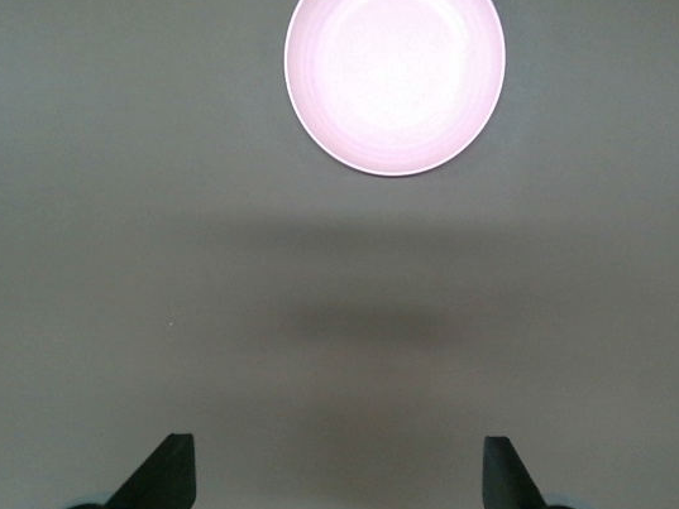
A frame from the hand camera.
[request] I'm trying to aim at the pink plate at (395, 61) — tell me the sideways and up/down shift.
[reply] 0.031 m to the right and 0.222 m up in the gripper frame.
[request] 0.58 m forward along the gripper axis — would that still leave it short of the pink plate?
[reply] No.
